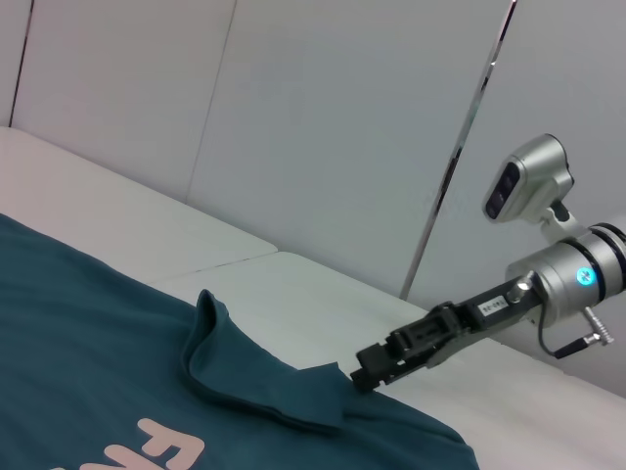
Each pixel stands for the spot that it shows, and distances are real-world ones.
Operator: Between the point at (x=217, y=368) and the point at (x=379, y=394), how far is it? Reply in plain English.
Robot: As the crow flies, the point at (x=379, y=394) to the point at (x=217, y=368) is 13.2 cm.
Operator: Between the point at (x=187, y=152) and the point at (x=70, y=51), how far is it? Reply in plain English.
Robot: As the crow flies, the point at (x=70, y=51) to the point at (x=187, y=152) is 27.4 cm.
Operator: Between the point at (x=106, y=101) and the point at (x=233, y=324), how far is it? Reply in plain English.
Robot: As the crow flies, the point at (x=233, y=324) to the point at (x=106, y=101) is 61.2 cm.
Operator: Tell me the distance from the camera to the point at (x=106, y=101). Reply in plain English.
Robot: The camera sees the point at (x=106, y=101) at a depth of 98.0 cm.
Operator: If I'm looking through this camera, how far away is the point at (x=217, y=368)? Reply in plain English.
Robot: Relative to the camera, the point at (x=217, y=368) sits at a depth of 46.1 cm.
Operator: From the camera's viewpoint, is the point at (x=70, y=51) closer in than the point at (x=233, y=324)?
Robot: No.
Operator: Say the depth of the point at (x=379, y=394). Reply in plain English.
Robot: The z-distance from the camera to the point at (x=379, y=394) is 48.4 cm.
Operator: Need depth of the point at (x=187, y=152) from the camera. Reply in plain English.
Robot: From the lens, the point at (x=187, y=152) is about 93.2 cm away.
